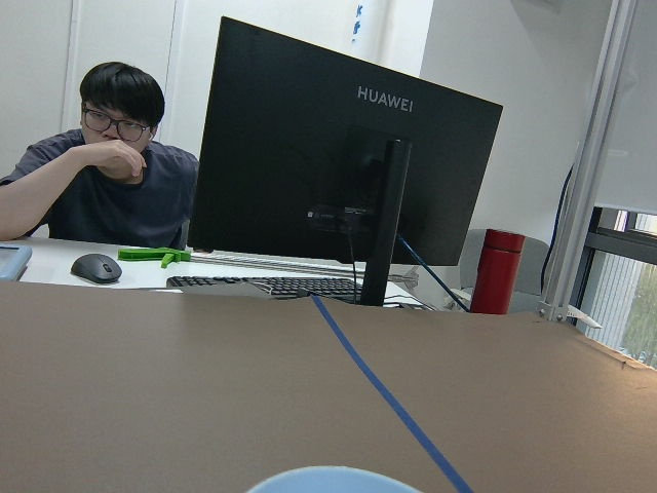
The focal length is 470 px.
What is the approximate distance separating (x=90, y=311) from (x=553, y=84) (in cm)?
223.0

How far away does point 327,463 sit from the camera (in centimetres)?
29.3

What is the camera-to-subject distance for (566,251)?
2.288 feet

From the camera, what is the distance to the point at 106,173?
1173mm

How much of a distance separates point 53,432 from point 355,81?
598mm

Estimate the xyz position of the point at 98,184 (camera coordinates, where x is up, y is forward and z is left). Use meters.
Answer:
(0.155, 1.215, 0.592)

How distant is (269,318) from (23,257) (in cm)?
55.6

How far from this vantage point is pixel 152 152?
129.3 centimetres

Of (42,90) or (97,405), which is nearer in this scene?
(97,405)

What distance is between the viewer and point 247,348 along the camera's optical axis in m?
0.44

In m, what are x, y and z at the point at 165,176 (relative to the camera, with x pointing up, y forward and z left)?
(0.190, 1.311, 0.451)

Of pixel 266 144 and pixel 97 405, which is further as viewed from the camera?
pixel 266 144

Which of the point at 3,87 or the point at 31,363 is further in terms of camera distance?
the point at 3,87

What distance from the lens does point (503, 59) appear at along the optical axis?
2.02 m

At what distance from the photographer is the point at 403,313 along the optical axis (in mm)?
636

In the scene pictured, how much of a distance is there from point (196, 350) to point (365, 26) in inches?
80.26

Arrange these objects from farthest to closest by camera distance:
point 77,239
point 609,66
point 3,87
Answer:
1. point 3,87
2. point 77,239
3. point 609,66

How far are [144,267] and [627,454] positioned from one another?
2.959 ft

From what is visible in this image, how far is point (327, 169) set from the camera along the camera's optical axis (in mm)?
730

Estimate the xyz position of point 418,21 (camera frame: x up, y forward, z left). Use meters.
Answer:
(0.923, 1.951, -0.369)

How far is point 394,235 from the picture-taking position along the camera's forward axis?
713 millimetres

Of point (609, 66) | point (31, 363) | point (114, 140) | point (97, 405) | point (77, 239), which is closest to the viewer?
point (97, 405)

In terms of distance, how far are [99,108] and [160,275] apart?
442 mm
